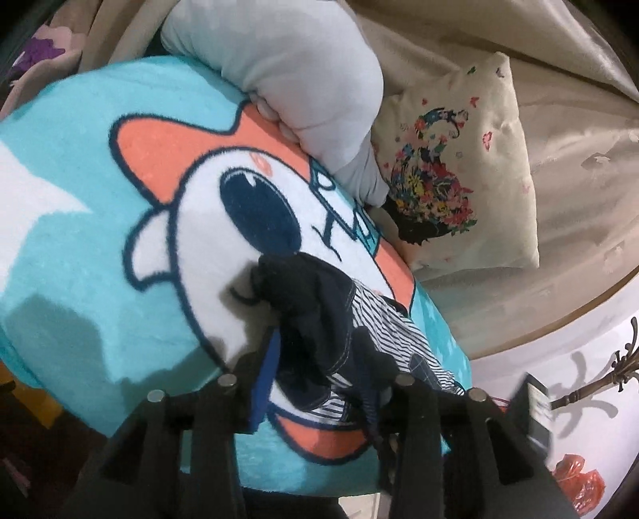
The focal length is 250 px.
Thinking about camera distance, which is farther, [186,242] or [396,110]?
[396,110]

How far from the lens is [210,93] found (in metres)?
0.227

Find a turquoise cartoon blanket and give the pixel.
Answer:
(80, 240)

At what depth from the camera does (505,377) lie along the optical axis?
2.915 ft

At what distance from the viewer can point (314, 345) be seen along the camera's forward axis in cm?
15.9

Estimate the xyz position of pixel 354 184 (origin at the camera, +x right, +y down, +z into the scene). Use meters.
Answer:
(0.057, -0.131, 0.365)

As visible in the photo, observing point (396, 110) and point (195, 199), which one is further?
point (396, 110)

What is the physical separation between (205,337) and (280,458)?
107 millimetres

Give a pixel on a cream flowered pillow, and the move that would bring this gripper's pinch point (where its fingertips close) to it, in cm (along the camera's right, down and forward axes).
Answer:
[471,168], offset (20.6, -16.8, 13.1)

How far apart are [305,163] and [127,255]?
10.73 inches

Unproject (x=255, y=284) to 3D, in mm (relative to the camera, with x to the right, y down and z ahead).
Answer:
(-47, 12, 184)

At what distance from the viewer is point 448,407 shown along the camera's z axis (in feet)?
0.221

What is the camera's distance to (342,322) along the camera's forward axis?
6.55 inches

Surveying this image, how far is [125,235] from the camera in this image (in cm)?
12.1

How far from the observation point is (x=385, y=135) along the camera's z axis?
1.033 ft

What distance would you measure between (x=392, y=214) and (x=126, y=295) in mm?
382

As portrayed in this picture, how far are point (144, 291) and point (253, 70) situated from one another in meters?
0.278

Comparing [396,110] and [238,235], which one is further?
[396,110]

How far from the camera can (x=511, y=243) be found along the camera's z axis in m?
0.314

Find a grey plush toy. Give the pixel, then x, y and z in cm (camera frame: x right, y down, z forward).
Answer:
(288, 88), at (-3.6, -21.8, 23.8)
